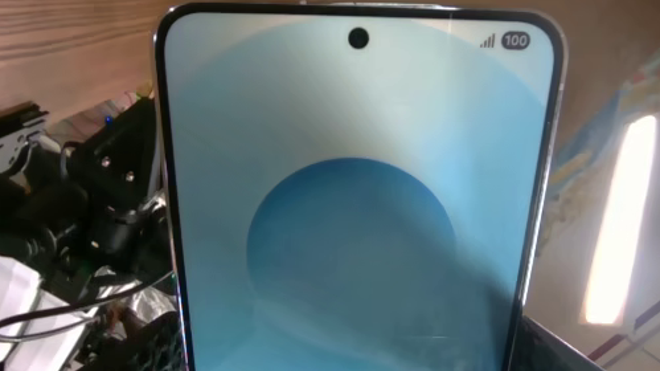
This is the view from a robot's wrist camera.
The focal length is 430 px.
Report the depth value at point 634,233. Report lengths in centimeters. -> 248.9
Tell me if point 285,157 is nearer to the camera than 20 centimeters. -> Yes
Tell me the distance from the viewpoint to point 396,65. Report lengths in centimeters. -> 7.0
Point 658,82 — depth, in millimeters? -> 2476
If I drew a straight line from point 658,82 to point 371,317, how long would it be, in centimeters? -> 316.8
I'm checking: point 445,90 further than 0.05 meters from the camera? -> Yes
